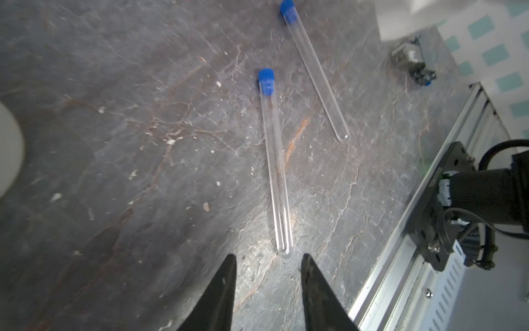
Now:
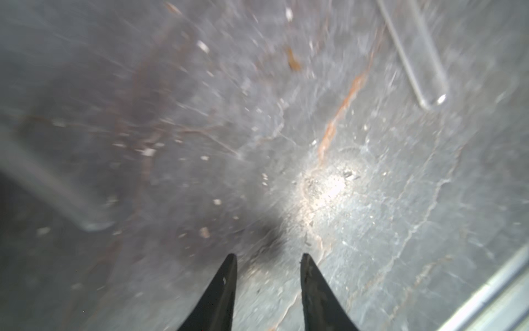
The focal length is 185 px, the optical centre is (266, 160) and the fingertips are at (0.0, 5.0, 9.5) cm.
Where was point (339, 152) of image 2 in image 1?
[297, 158]
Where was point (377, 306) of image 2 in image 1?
[324, 269]
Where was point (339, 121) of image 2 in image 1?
[296, 141]
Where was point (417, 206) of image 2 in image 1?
[341, 197]
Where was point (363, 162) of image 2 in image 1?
[310, 166]
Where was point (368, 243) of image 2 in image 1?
[316, 220]
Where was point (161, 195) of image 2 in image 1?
[175, 174]
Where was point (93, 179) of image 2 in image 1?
[120, 156]
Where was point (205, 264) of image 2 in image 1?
[203, 233]
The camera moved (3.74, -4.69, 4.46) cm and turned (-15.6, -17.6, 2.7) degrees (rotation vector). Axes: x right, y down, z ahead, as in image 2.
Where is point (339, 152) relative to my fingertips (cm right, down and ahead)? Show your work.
Match in image 1: (297, 158)
Lens distortion: small
Corrected for the turn = (297, 158) rotated by (15.6, 17.6, -2.7) degrees = (363, 99)
Disparity in y = 99 - 152 = -53 px
Pixels from centre = 99 - 160 = -61 px
Depth = (focal length × move down - pixels from centre × move ahead) / disparity = (185 × (-4.69) - (-61) × 4.46) / (-53) = (-867.65 - (-272.06)) / (-53) = -595.59 / (-53) = 11.2 cm
Right of the camera = (x - centre x) × depth / focal length = (339 - 266) × 11.2 / 185 = 4.4 cm
Down from the camera = (y - centre y) × depth / focal length = (152 - 160) × 11.2 / 185 = -0.5 cm
Offset = (right, down, depth) - fingertips = (4.4, -0.5, 11.2) - (0.0, 5.0, 9.5) = (4.4, -5.5, 1.7) cm
Would the fingertips close on that exact spot? no
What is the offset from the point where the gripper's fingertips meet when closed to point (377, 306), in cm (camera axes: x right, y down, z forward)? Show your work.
Match in image 1: (324, 269)
Lens distortion: small
Corrected for the turn = (324, 269) rotated by (15.6, 17.6, -2.7) degrees = (388, 216)
Disparity in y = 216 - 306 = -90 px
Pixels from centre = 216 - 160 = 56 px
Depth = (focal length × move down - pixels from centre × move ahead) / disparity = (185 × (-4.69) - 56 × 4.46) / (-90) = (-867.65 - 249.76) / (-90) = -1117.41 / (-90) = 12.4 cm
Right of the camera ≈ 7.4 cm
Down from the camera ≈ 9.2 cm
Offset = (right, down, depth) - fingertips = (7.4, 9.2, 12.4) - (0.0, 5.0, 9.5) = (7.4, 4.2, 2.9) cm
Would the fingertips close on that exact spot? no
